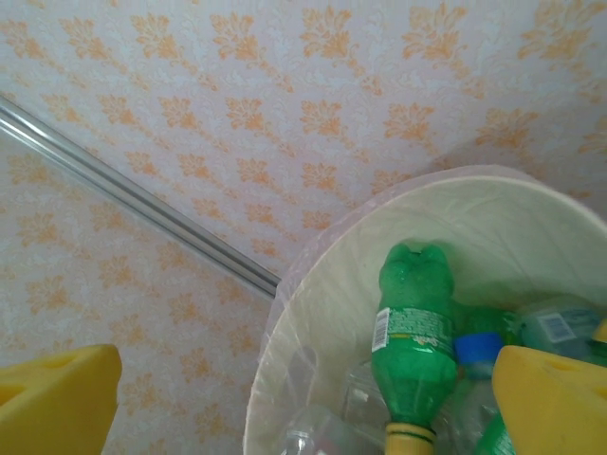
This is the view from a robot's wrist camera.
Which is nearer to the camera, would you say: the green bottle near (416, 351) or the surface at (45, 68)? the green bottle near (416, 351)
depth of the surface at (493, 91)
Measure in cm. No need to be exact. approximately 34 cm
Does the gap between the lens and the surface at (84, 31) exceed 29 cm? Return a boolean. true
What's the distance to the surface at (224, 393) from the camera position in cm? No need to be exact. approximately 63 cm
Checking: how far is the surface at (404, 301) from my camera right now in cm? No need to be exact. approximately 27 cm
Report the depth value at the surface at (306, 27). Measure in cm. No need to be exact. approximately 34 cm
